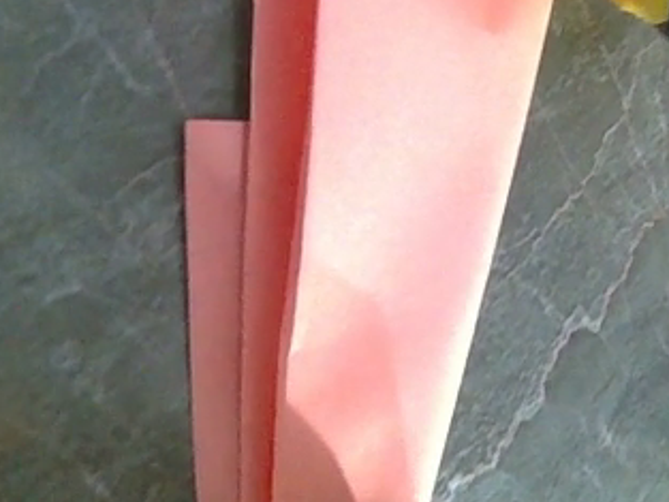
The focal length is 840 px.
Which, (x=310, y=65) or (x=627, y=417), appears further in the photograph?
(x=627, y=417)

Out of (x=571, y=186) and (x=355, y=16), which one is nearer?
(x=355, y=16)

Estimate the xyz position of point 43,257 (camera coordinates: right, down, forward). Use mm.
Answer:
(-25, 1, 75)

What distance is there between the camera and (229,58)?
86 mm

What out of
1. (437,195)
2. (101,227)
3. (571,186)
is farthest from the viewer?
(571,186)

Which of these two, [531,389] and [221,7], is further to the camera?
[531,389]

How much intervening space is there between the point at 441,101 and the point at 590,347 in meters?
0.052

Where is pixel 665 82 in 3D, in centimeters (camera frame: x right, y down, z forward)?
(5.6, -2.9, 13.9)

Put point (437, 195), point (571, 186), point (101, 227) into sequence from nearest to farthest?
point (101, 227), point (437, 195), point (571, 186)

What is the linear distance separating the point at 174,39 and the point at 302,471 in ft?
0.151

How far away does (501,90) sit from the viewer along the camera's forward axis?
10.5 cm

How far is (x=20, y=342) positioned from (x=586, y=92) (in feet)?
0.289

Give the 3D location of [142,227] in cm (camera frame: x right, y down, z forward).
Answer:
(-1.8, -0.2, 8.1)

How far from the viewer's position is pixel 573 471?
0.127 meters

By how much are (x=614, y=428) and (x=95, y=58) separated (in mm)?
99

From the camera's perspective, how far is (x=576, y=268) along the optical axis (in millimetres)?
125

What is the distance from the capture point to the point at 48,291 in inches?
2.97

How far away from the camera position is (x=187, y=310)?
84 millimetres

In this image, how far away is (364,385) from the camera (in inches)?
3.72

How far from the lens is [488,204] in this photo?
107mm

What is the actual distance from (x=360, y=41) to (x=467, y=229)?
0.090 ft

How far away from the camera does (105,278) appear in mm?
79

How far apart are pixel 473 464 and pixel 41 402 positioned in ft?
0.195
